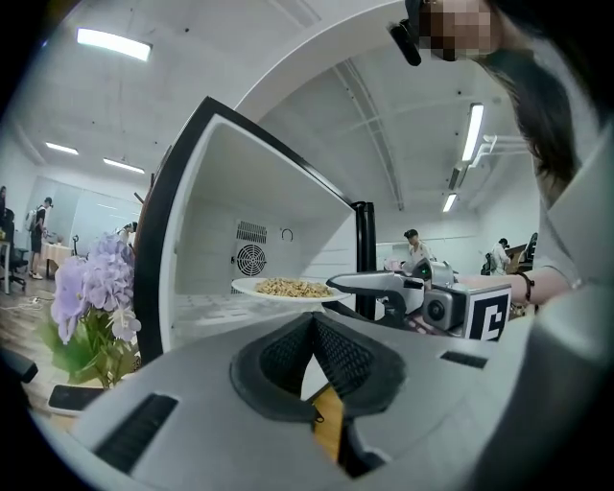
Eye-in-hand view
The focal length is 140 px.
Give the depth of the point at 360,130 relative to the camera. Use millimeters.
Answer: 2060mm
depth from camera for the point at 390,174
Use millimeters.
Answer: 3036mm
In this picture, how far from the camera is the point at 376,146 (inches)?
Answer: 90.2in
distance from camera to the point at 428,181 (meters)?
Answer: 3.041m
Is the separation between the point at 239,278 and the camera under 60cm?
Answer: Yes
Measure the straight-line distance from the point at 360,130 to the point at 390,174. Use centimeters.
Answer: 149.7cm
